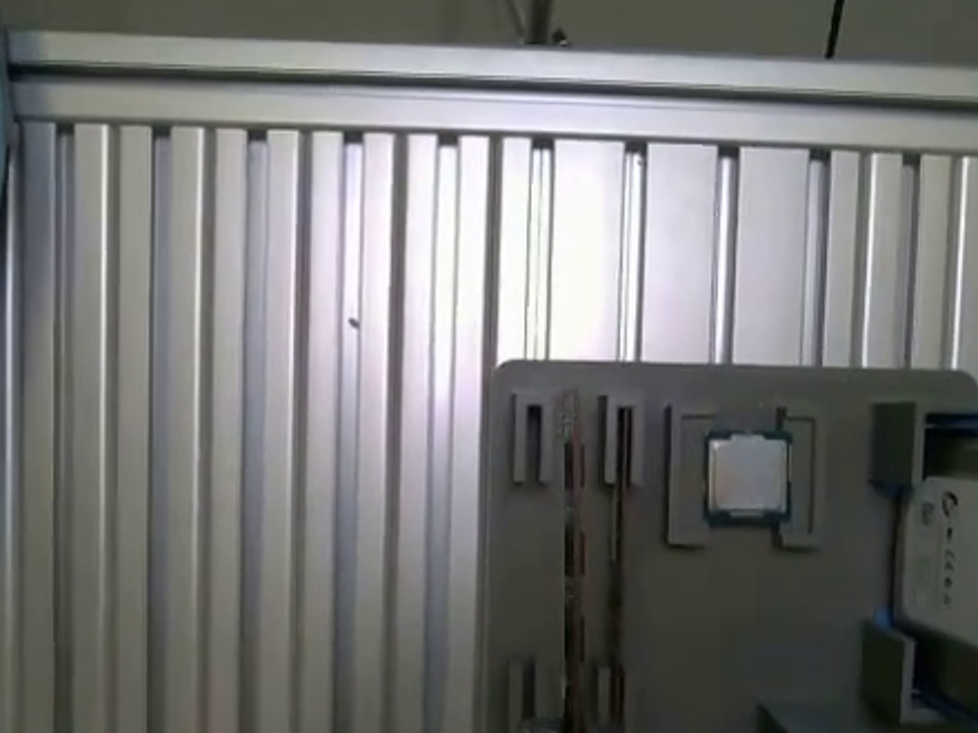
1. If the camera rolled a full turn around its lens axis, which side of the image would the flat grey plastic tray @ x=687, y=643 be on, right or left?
Right
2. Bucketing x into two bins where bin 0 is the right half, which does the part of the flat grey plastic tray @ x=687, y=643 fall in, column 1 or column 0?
Column 0
